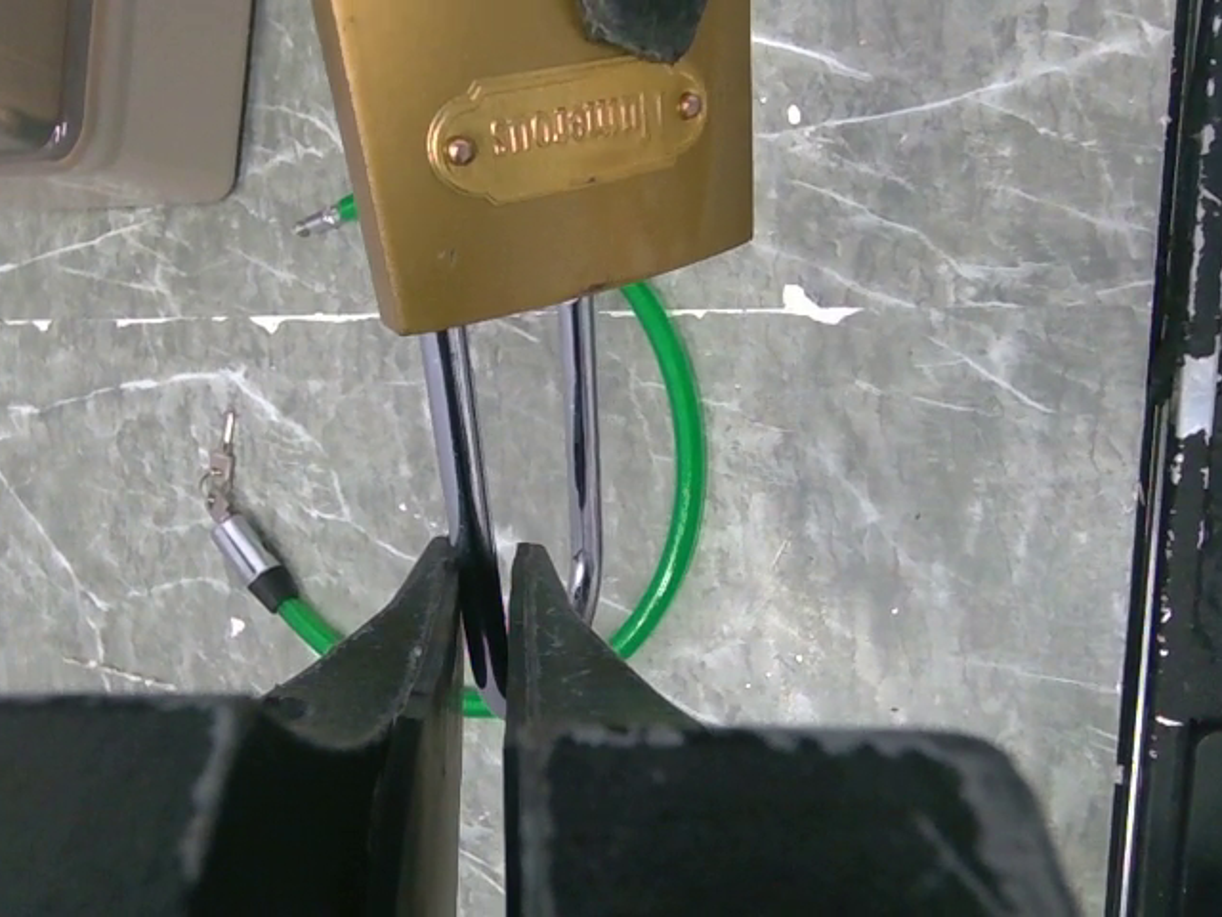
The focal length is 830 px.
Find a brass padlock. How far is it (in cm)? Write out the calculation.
Position in the image: (550, 153)
Opposite edges: (350, 167), (751, 161)
Apparent span = sqrt((751 - 350)**2 + (167 - 161)**2) = 401 px
Real span ~ 5.5 cm
Distance = focal length * real span / apparent span = 830 * 5.5 / 401 = 11.4 cm
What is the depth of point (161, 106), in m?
0.41
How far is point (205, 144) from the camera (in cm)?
44.5
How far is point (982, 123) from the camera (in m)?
0.33
